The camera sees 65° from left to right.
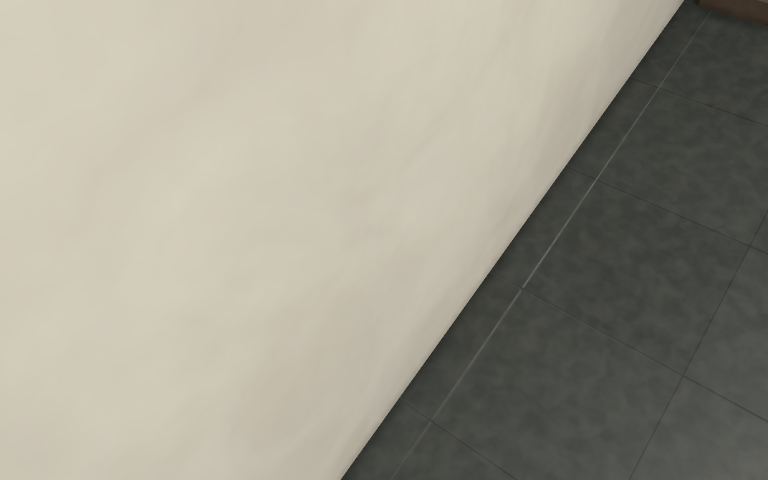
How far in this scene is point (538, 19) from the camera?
1.077 m

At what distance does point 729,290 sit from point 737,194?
0.307 meters

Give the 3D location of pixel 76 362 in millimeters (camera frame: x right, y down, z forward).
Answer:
(-281, 112, 550)

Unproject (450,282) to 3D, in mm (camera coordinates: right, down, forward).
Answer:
(152, 97, 1376)

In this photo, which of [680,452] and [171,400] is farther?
[680,452]

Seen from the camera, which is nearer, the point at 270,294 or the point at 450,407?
the point at 270,294

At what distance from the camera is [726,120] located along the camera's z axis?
1784 millimetres

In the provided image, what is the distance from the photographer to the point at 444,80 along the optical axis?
888 millimetres

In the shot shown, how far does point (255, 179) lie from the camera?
0.638 metres

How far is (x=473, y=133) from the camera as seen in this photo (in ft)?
3.527

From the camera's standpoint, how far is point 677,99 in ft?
6.074

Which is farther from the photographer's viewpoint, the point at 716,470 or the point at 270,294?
the point at 716,470

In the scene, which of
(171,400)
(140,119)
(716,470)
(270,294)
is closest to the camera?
(140,119)

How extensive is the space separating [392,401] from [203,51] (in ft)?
3.582

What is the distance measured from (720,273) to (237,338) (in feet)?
4.262

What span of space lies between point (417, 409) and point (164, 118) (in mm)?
1105

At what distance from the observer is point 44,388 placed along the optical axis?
0.533m

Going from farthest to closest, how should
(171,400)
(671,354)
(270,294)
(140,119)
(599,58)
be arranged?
(599,58)
(671,354)
(270,294)
(171,400)
(140,119)

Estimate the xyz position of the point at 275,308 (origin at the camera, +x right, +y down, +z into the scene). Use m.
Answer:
(-0.143, 0.090, 0.794)

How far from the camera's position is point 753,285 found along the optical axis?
1.502 meters

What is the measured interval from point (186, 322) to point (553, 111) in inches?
41.54

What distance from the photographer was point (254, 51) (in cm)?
55.2

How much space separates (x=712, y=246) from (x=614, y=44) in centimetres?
59.0
